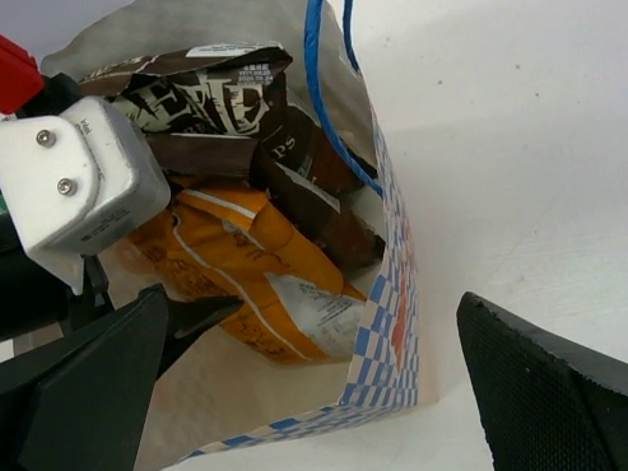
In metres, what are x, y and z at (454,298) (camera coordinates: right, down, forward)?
(0.126, 0.057, 0.451)

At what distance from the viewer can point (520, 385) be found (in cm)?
10.5

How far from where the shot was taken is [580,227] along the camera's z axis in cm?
42.6

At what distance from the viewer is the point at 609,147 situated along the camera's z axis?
1.419ft

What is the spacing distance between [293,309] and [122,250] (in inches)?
5.30

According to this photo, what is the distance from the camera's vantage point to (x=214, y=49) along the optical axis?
0.973 feet

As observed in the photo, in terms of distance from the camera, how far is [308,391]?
1.552 feet

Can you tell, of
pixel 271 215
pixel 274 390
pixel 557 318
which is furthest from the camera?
pixel 274 390

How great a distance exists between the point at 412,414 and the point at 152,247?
26.7cm

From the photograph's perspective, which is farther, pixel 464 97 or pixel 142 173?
pixel 464 97

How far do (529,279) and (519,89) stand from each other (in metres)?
0.183

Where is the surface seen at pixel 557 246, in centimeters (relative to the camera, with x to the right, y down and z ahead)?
(20.9, 0.9, 42.9)

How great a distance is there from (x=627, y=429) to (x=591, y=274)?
0.393 m

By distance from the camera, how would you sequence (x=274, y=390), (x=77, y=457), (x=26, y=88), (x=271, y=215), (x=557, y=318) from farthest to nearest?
(x=274, y=390) → (x=557, y=318) → (x=271, y=215) → (x=26, y=88) → (x=77, y=457)

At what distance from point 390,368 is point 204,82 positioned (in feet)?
0.648

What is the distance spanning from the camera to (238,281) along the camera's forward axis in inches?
14.58

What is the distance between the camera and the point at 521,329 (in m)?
0.110

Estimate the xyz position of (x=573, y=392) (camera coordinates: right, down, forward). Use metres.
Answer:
(0.043, 0.026, 0.083)

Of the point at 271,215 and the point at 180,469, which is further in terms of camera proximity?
the point at 180,469

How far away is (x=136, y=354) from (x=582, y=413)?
9.8cm

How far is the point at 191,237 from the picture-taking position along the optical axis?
31.4cm

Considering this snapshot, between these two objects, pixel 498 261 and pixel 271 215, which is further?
pixel 498 261

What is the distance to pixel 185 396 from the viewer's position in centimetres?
37.1
